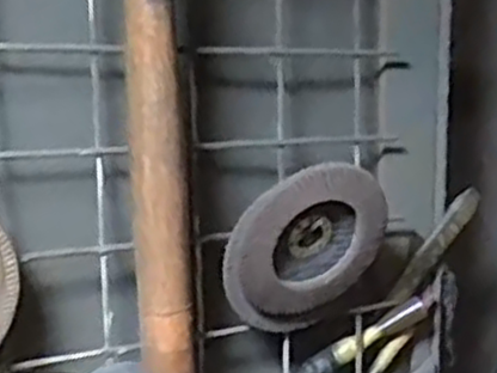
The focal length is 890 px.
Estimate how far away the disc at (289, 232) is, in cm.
51.3
